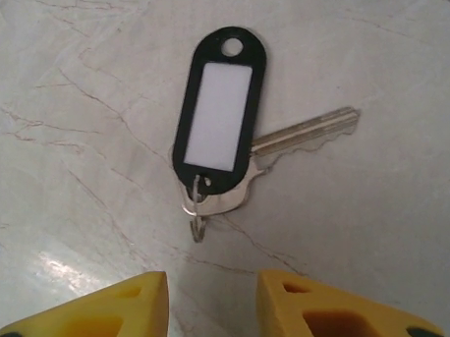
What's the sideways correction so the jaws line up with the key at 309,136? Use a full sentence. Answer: Compared with the fingertips, the key at 309,136 sits off to the side by 27 millimeters to the right.
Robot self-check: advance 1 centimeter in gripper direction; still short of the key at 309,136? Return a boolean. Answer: True
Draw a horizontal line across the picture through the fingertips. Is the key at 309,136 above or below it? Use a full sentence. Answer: In the picture, the key at 309,136 is above the fingertips.
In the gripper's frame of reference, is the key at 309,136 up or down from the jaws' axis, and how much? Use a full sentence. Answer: The gripper's vertical error to the key at 309,136, expressed in its own frame, is 29 millimeters up.
